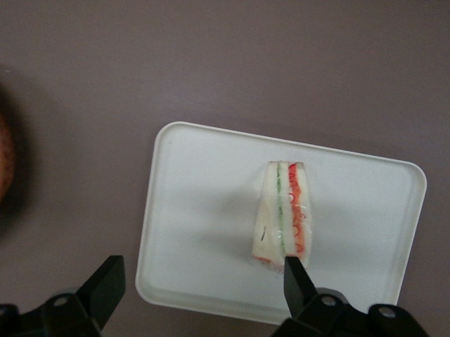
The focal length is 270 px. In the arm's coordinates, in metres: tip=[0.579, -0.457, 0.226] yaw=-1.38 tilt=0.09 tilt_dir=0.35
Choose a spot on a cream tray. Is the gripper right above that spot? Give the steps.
Cream tray: at (204, 211)
Going straight down, the gripper lands at: (219, 196)
Error right in the image ≈ -0.021 m
Error up in the image ≈ -0.021 m
Image right, in the arm's axes = (cos(yaw), sin(yaw)) = (cos(-1.38), sin(-1.38)) = (0.190, -0.982)
Image up, in the arm's axes = (-sin(yaw), cos(yaw)) = (0.982, 0.190)
Move = error right × image right + error up × image up = -0.021 × (0.190, -0.982) + (-0.021) × (0.982, 0.190) = (-0.025, 0.017) m
Goal = tip + move = (0.579, -0.457) + (-0.025, 0.017) = (0.554, -0.440) m
Length of the move = √((-0.025)² + 0.017²) = 0.030 m
Lined up (within 0.02 m)? 0.030 ≥ 0.02, so no
